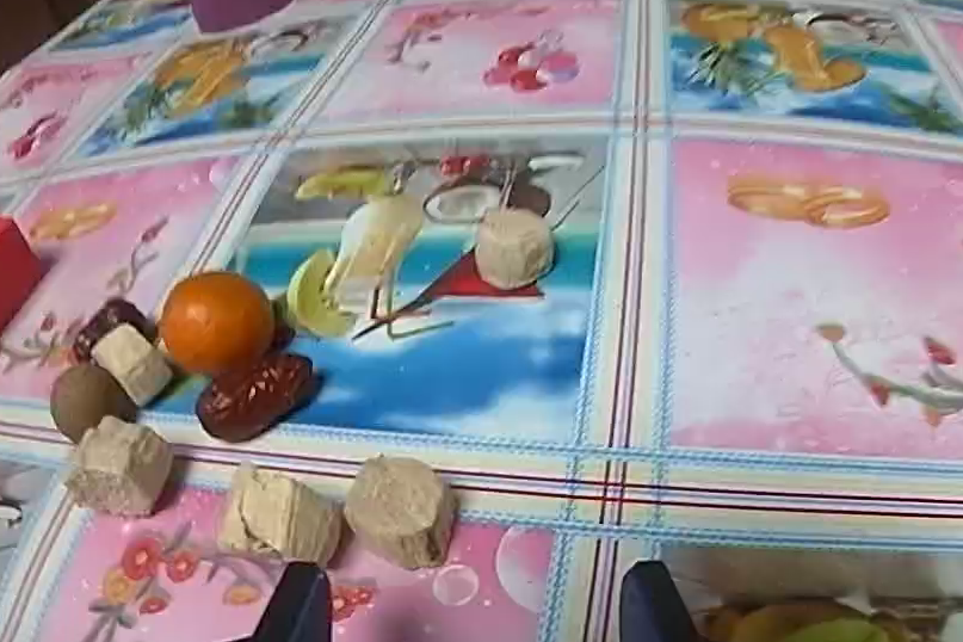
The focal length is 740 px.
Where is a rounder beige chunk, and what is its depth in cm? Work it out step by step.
Location: (396, 504)
Endpoints: (346, 499), (453, 523)
Size in pixels = √((453 − 346)² + (523 − 499)²) = 110 px
Real size ≈ 2.3 cm
Depth = focal length × real size ÷ size in pixels = 740 × 2.3 ÷ 110 = 15.5 cm
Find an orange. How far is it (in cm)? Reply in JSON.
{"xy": [217, 320], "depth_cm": 18.5}
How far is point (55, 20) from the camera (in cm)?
117.7
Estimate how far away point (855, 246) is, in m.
0.194
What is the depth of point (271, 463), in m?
0.180
